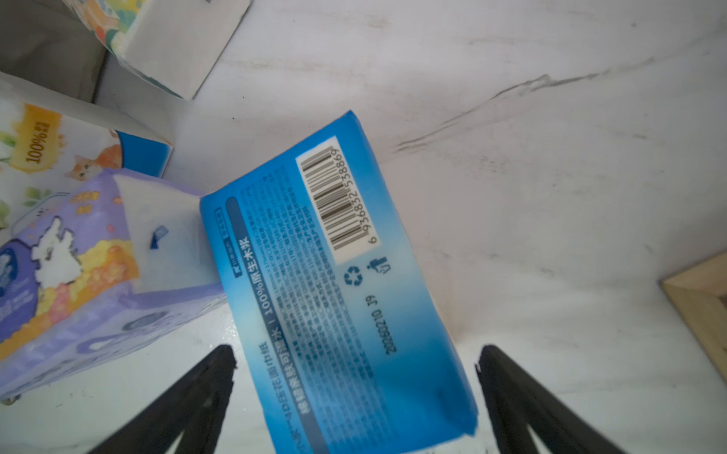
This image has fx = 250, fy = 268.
Distance, please: fingertips to the cartoon-printed pack located at <109, 276>. Use m.

0.098

Relative move from jaws to the blue pack located at <357, 371>? Use m. Use signs: + is right and up and forward.

(0.000, -0.007, 0.001)

